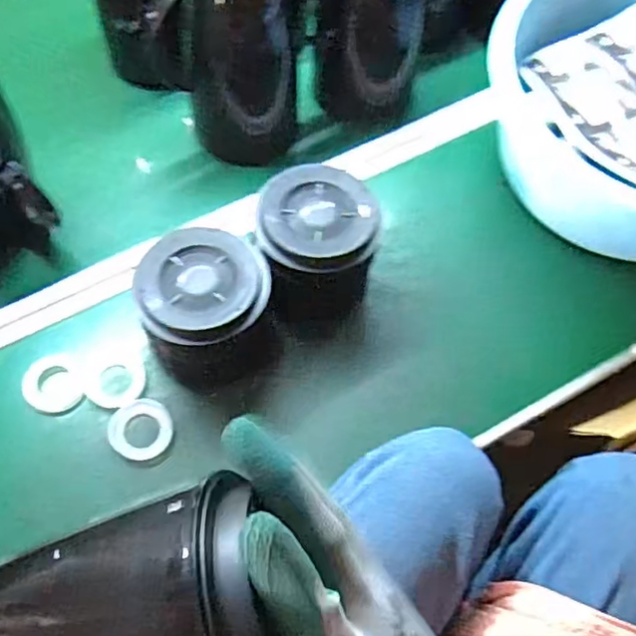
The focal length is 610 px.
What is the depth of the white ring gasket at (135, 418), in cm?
59.4
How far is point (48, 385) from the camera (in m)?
0.613
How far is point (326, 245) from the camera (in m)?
0.564
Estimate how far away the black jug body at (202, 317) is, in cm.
59.6
